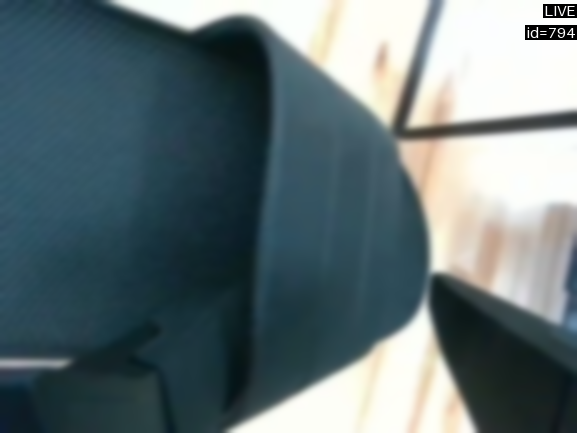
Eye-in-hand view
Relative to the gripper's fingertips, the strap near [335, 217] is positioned 0.0 cm to the left, 1.7 cm up and 1.2 cm forward.
